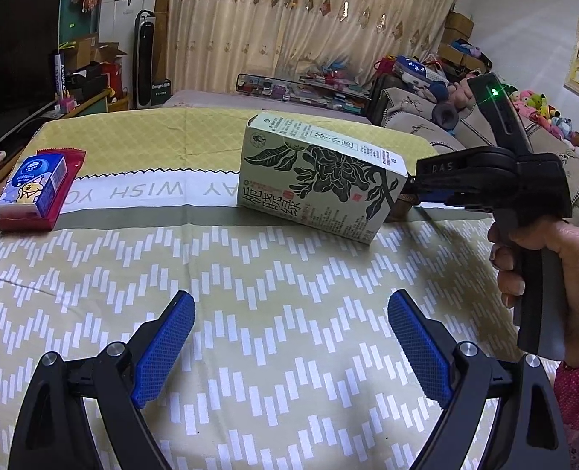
Is the spot at pixel (228, 57) more in the foreground than the spot at pixel (167, 339)? (Y/N) N.
Going by depth from the camera, is the spot at pixel (208, 8) the nearer one relative to the spot at pixel (300, 416)? (Y/N) N.
How far away from the viewer does the spot at pixel (276, 96) sit, in cm? Leave out the unit. 217.6
whats closer to the camera the spot at pixel (163, 406) or the spot at pixel (282, 276) spot at pixel (163, 406)
Could you tell me how far apart the spot at pixel (208, 8) and the spot at pixel (228, 57) really are, in cm? Leave out the unit. 59.6
